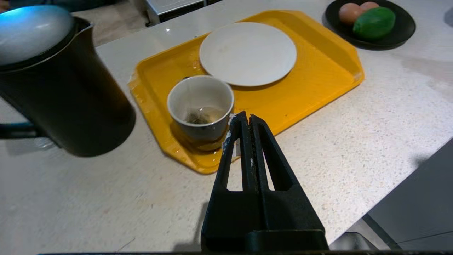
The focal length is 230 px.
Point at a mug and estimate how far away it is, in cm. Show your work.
Position in the image: (201, 106)
Edge pixels: (200, 75), (200, 142)
Span in pixels = 142 - 75 = 67 px
Physical span ≈ 9.7 cm
Distance = focal length · physical span / span in pixels = 230 · 9.7 / 67 = 33.3 cm
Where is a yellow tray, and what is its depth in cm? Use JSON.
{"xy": [318, 71], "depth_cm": 47.5}
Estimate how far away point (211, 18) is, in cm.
58.2
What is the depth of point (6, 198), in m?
0.34
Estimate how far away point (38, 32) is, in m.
0.26
